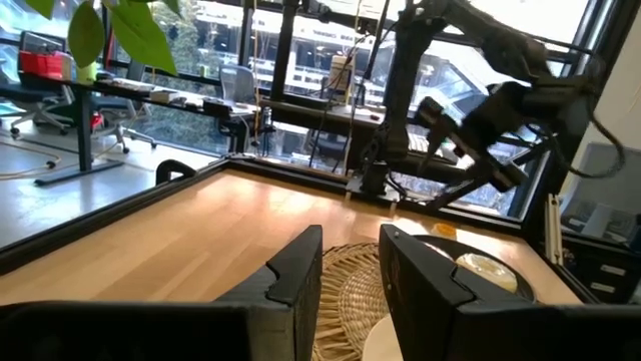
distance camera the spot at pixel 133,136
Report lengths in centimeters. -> about 346.5 cm
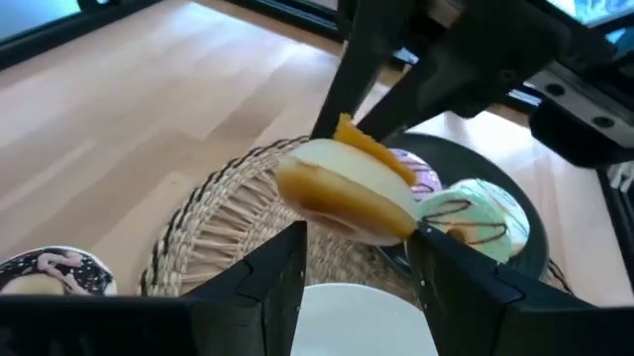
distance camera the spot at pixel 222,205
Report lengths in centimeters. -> about 29.3 cm
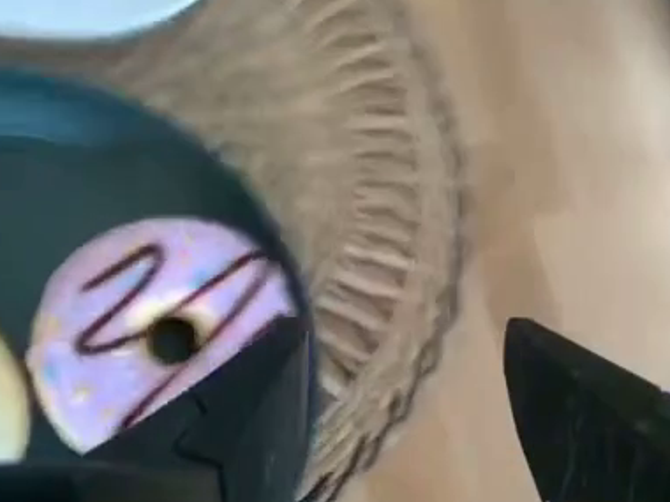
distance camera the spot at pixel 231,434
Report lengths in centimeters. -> about 6.4 cm
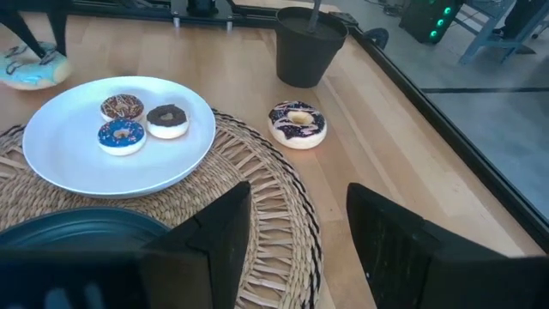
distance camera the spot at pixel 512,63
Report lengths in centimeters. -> about 333.2 cm
